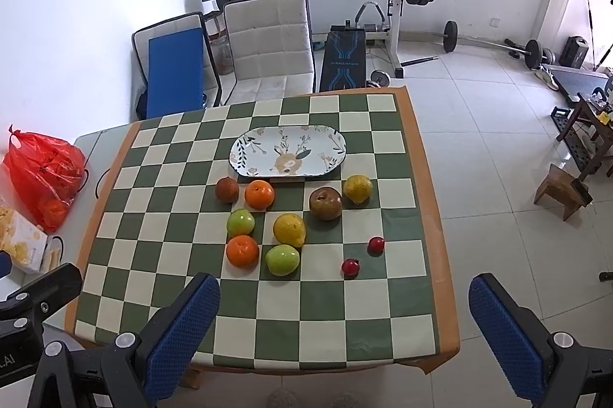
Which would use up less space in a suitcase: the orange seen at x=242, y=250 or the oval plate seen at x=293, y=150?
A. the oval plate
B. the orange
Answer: B
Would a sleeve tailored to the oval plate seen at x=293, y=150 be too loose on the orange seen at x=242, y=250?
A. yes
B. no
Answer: A
